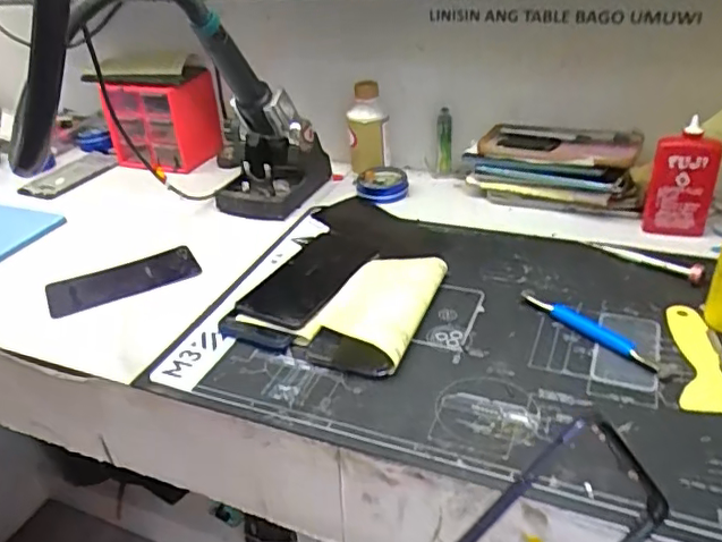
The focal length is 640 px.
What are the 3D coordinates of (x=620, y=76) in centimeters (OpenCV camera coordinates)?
(30.4, -22.8, 76.8)

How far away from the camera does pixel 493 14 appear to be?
28.90 inches

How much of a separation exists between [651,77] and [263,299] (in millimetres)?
517

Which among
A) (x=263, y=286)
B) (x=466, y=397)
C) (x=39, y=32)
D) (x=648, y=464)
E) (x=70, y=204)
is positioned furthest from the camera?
(x=70, y=204)

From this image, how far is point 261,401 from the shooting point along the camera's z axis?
48.3cm

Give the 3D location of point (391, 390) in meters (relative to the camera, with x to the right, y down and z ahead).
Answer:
(0.023, 0.091, 0.492)

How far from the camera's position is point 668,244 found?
0.67 m

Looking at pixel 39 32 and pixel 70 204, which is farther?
pixel 70 204

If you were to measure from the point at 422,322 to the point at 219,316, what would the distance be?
0.589ft

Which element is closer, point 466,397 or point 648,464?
point 648,464

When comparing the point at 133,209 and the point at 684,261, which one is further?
the point at 133,209

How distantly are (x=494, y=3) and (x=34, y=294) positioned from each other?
0.59 metres

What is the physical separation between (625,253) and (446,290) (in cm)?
17.8

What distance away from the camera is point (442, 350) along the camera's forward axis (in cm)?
52.7

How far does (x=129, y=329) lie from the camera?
2.270 ft

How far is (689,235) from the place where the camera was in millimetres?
661

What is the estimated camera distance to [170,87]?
734 millimetres

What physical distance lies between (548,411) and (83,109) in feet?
2.38

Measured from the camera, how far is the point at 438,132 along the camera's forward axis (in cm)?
79.7

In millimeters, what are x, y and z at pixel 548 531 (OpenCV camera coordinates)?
(117, 163, 408)

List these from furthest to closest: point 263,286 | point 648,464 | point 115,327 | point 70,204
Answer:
1. point 70,204
2. point 115,327
3. point 263,286
4. point 648,464

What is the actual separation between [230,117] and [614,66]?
0.44 meters

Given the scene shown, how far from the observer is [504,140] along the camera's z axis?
2.414 ft
